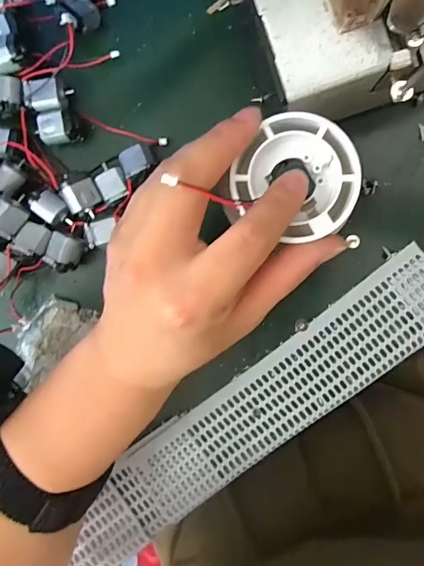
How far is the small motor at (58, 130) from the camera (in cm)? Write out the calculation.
Endpoints: (36, 128), (79, 128)
True size ~ 2.7 cm
Size in pixels = 79 - 36 = 43 px
Focal length ~ 400 px
Distance from the camera = focal length * true size / size in pixels = 400 * 2.7 / 43 = 25.1 cm
